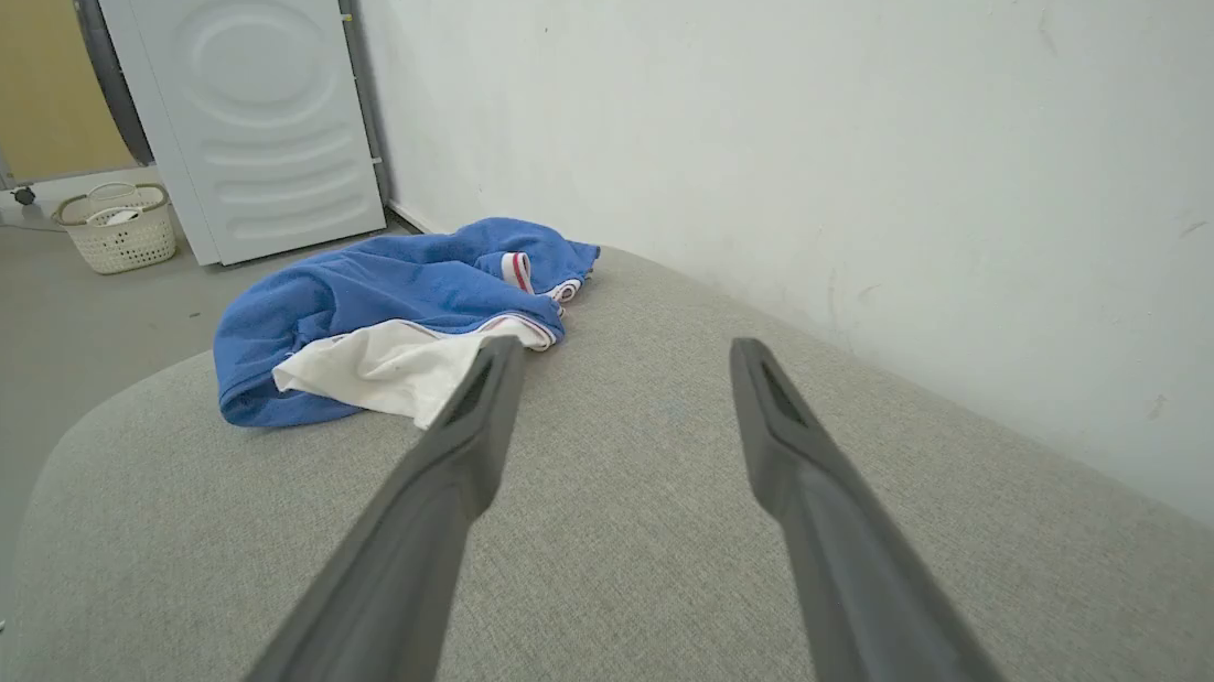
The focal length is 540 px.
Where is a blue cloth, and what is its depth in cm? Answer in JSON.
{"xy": [418, 278], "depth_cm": 45.9}
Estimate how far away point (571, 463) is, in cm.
28.8
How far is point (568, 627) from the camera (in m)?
0.211
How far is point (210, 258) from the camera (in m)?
1.357
